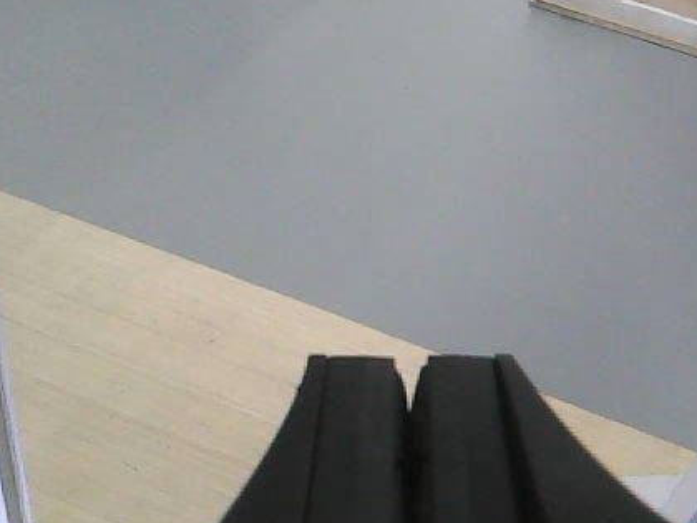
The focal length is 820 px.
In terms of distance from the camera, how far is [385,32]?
7.383 feet

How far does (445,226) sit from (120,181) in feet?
2.139

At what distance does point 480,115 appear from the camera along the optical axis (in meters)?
2.006

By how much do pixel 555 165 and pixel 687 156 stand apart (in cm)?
38.3

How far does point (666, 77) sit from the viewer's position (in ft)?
7.509

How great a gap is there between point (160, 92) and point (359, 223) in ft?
1.961

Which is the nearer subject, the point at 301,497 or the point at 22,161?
the point at 301,497

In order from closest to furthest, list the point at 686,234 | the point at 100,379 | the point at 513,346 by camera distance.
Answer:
the point at 100,379 → the point at 513,346 → the point at 686,234

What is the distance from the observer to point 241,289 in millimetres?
1444

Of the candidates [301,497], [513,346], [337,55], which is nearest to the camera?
[301,497]

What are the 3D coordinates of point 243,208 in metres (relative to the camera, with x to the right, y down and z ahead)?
(-0.207, -0.106, 1.635)

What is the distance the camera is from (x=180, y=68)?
1.971 metres

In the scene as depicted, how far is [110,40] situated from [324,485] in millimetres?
2095

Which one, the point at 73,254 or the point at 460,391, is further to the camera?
the point at 73,254

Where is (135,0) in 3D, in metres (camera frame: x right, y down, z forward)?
(-0.561, -0.690, 2.182)

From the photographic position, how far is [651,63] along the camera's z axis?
2.335m

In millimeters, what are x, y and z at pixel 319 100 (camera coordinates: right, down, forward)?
(-70, -387, 1956)

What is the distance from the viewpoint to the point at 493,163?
186.3 centimetres

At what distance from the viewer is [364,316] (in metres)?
1.473

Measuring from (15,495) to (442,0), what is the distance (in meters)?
1.984

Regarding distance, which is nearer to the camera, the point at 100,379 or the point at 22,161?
the point at 100,379

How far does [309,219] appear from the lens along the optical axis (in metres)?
1.637

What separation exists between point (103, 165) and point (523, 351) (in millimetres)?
899
